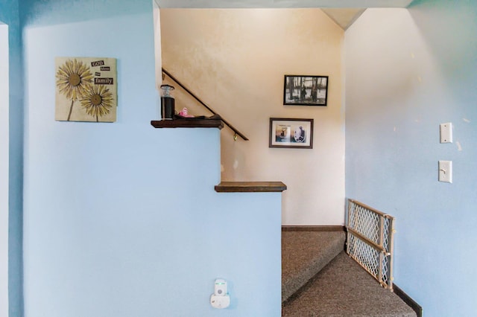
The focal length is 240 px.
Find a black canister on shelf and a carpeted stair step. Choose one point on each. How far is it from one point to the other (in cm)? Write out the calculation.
Black canister on shelf: at (167, 103), depth: about 136.1 cm
Carpeted stair step: at (306, 256), depth: about 188.2 cm
Offset in the image plane: about 145.8 cm
Depth offset = 188.2 - 136.1 = 52.1 cm
Straight-line distance = sqrt(offset in the image plane^2 + depth offset^2) = sqrt(145.8^2 + 52.1^2) = 154.8 cm
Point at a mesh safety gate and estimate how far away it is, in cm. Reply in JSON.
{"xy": [371, 240], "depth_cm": 190.9}
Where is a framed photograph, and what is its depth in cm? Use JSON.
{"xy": [291, 133], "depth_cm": 238.2}
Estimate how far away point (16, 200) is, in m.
1.36
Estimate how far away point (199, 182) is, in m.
1.36
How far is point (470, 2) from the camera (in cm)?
126.2
